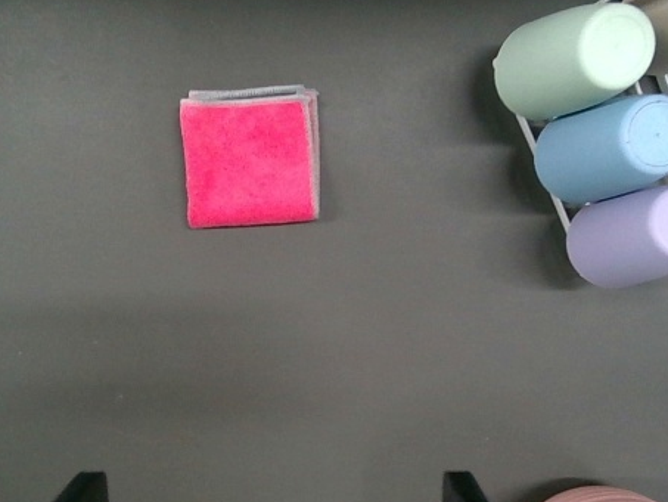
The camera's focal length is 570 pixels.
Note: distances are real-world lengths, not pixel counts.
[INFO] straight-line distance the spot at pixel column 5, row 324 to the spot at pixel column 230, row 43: 35.4 centimetres.
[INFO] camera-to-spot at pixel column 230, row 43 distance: 52.1 centimetres.
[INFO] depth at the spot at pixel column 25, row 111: 52.2 centimetres.
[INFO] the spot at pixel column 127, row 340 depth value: 56.1 centimetres.
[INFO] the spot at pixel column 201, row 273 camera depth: 55.3 centimetres.
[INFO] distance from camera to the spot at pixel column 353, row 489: 59.6 centimetres.
